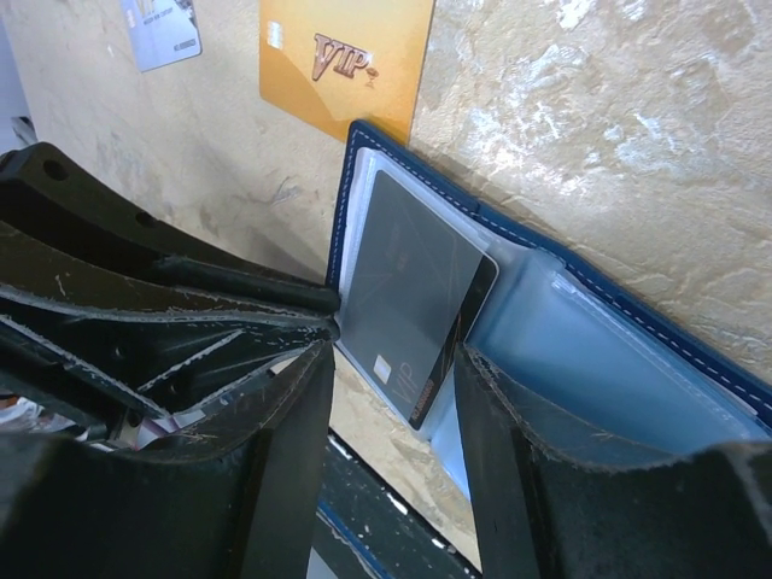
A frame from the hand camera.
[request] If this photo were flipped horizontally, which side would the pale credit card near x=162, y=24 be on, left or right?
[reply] Right
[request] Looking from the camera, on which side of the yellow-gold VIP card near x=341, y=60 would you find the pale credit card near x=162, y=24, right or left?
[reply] Left
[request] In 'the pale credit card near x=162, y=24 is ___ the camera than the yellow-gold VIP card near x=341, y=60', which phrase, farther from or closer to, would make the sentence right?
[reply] Farther from
